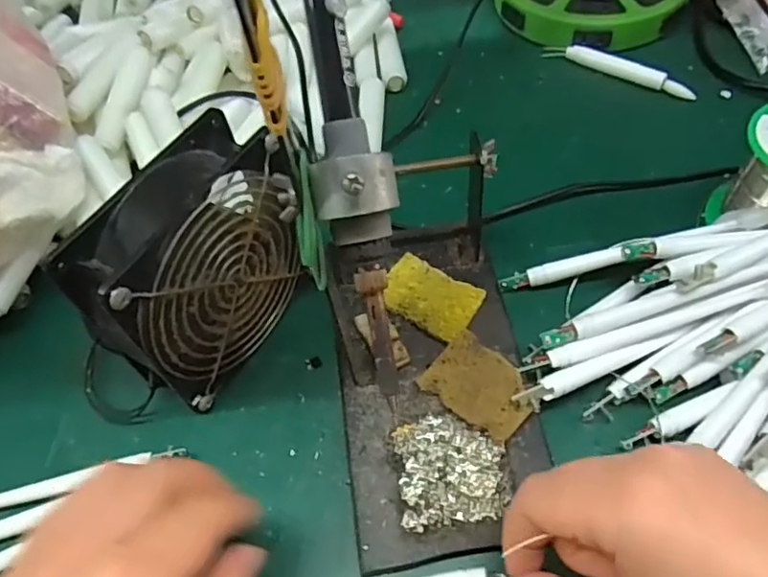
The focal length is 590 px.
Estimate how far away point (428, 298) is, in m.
0.342
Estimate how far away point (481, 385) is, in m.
0.303
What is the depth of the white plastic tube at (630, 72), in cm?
45.5
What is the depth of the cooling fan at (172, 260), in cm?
31.0
